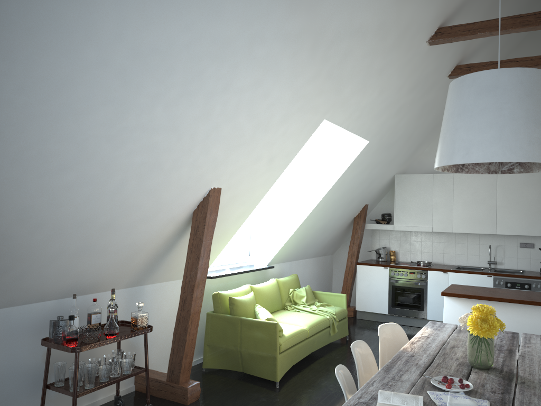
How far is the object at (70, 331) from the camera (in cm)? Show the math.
Endpoints: (70, 315), (70, 347)
Actual size ~ 22.1 cm
Size in the image = 347 - 315 = 32 px
Focal length ~ 470 px
Distance = focal length * actual size / size in the image = 470 * 22.1 / 32 = 324.6 cm
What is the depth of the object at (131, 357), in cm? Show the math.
Endpoints: (131, 351), (131, 369)
Actual size ~ 13.9 cm
Size in the image = 369 - 351 = 18 px
Distance = focal length * actual size / size in the image = 470 * 13.9 / 18 = 362.9 cm
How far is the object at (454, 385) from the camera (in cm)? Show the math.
Endpoints: (430, 382), (473, 386)
Actual size ~ 22.0 cm
Size in the image = sqrt((473 - 430)**2 + (386 - 382)**2) = 43 px
Distance = focal length * actual size / size in the image = 470 * 22.0 / 43 = 240.5 cm
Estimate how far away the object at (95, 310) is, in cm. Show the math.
Endpoints: (95, 298), (93, 325)
Actual size ~ 20.9 cm
Size in the image = sqrt((95 - 93)**2 + (325 - 298)**2) = 27 px
Distance = focal length * actual size / size in the image = 470 * 20.9 / 27 = 363.8 cm
